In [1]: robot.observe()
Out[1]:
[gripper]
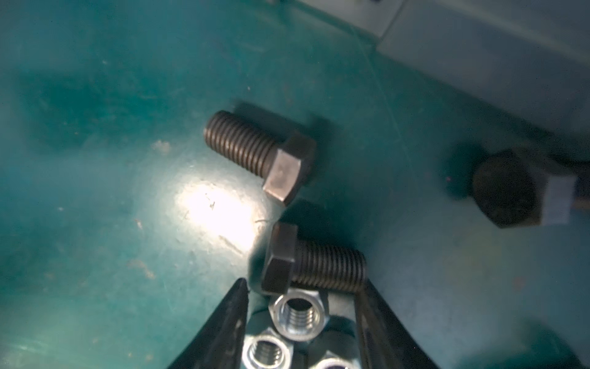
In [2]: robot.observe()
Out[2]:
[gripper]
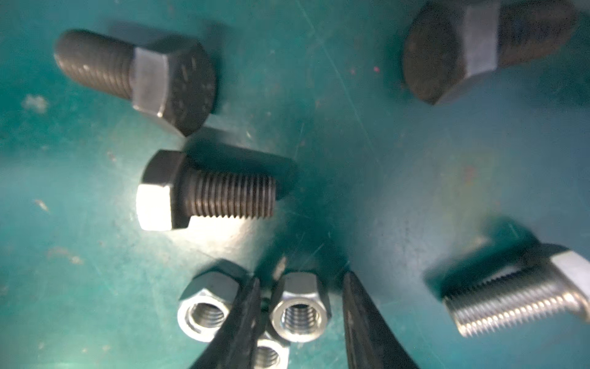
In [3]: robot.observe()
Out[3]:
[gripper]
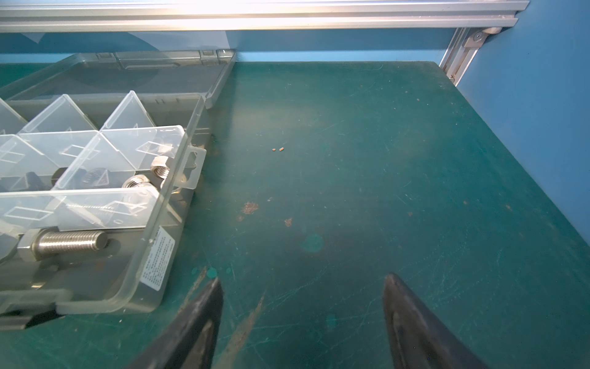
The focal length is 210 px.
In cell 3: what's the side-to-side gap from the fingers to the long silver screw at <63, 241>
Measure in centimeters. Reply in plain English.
My estimate is 19.9 centimetres to the left.
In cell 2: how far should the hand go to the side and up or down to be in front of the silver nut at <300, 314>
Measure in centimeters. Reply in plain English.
Move the gripper 0.2 centimetres to the left and 0.2 centimetres down.
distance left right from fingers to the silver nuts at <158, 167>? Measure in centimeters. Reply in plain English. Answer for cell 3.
Estimate: 14.5 centimetres to the left.
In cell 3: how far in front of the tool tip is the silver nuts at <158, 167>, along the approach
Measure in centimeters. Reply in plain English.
Approx. 13.1 centimetres.
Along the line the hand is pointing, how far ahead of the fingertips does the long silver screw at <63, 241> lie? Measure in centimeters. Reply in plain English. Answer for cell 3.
7.0 centimetres more.
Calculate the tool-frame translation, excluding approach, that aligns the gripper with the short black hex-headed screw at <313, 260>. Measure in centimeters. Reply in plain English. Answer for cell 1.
It needs 0.3 centimetres to the right and 2.6 centimetres up.
